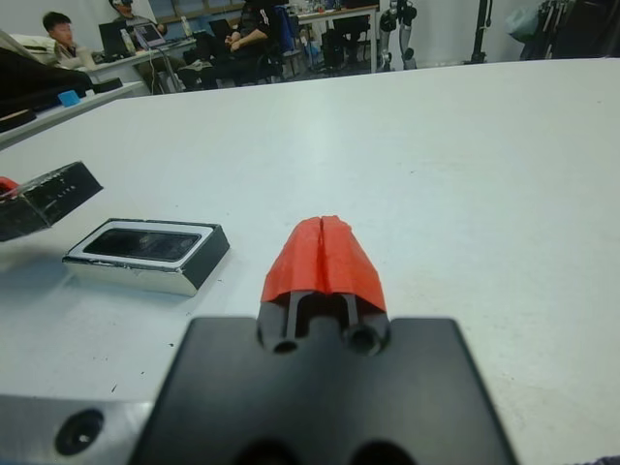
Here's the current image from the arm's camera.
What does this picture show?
A gripper with a red covering on its tips is held over a large white table with a small box on it, and people are sitting at desks in the background.
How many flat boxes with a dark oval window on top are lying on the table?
Just one
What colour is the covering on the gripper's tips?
It is red.
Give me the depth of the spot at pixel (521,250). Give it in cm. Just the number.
16.1
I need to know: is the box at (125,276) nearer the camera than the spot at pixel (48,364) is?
no
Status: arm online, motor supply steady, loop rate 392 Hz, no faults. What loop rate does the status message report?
The loop rate is 392 Hz.
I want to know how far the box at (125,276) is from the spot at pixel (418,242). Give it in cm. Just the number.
18.9
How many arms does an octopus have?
Eight arms
